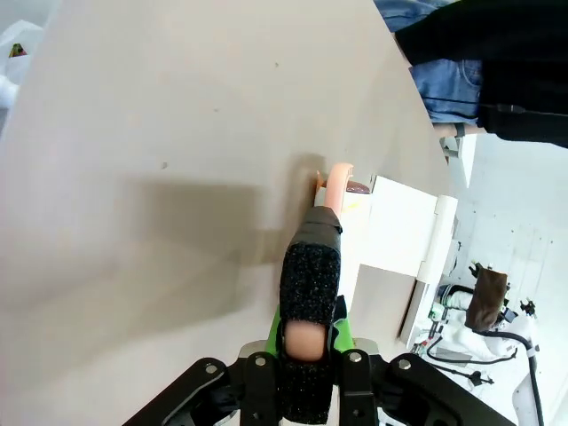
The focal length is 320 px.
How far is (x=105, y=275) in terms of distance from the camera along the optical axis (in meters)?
0.130

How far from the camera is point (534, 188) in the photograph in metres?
3.038

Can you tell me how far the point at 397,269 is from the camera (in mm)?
365

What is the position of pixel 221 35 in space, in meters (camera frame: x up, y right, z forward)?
(0.096, -0.033, 0.150)

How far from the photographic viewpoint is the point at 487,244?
333.1cm

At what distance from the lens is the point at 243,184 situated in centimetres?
19.1

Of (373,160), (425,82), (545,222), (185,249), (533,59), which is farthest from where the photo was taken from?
(545,222)

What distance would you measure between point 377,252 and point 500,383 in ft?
12.616

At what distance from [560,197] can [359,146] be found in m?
4.078

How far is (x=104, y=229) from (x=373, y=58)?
29.1 cm

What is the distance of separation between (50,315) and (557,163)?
4.332 m

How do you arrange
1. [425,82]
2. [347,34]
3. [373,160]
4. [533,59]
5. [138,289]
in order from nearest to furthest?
[138,289], [347,34], [373,160], [533,59], [425,82]

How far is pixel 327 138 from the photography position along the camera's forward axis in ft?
0.838

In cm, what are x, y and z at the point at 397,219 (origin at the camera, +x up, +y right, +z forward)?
(-0.2, 13.3, 36.3)

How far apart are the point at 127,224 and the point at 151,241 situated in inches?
0.66

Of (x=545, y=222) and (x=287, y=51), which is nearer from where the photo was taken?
(x=287, y=51)

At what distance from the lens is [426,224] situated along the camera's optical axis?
14.45 inches

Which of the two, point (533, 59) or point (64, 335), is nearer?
point (64, 335)

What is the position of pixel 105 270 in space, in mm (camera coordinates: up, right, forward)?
(-24, -81, 130)

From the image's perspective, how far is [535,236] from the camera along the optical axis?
298.1cm

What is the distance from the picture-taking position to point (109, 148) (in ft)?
0.394

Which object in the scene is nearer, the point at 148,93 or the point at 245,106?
the point at 148,93

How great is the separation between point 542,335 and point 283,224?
13.507ft
